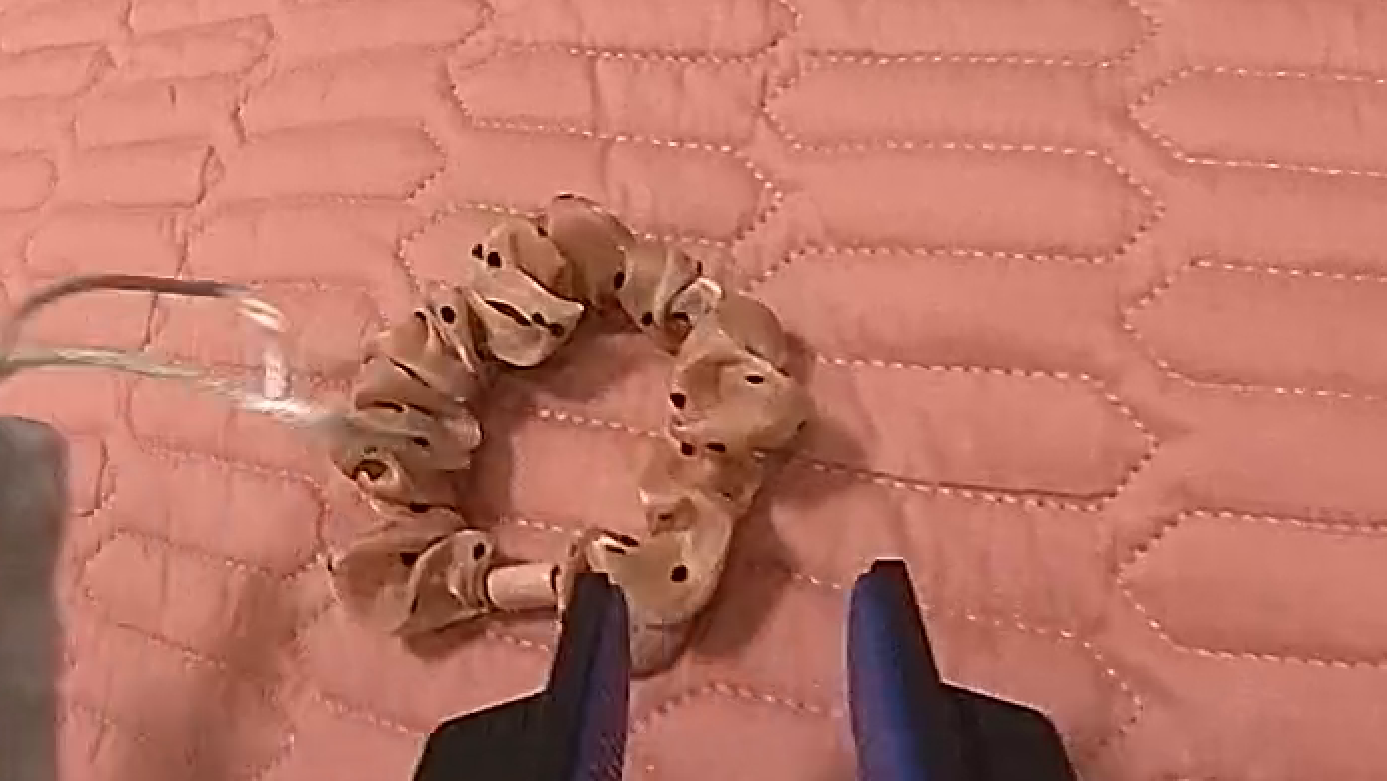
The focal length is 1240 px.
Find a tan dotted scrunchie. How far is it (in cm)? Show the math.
Position in the image: (565, 267)
Endpoints: (463, 621), (661, 241)
Size in pixels = √((661 − 463)² + (621 − 241)²) = 428 px
Actual size ≈ 6.3 cm
Distance from the camera = focal length × actual size / size in pixels = 1240 × 6.3 / 428 = 18.3 cm
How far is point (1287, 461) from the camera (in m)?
0.144
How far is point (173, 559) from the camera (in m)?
0.196
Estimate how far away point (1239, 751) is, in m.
0.131
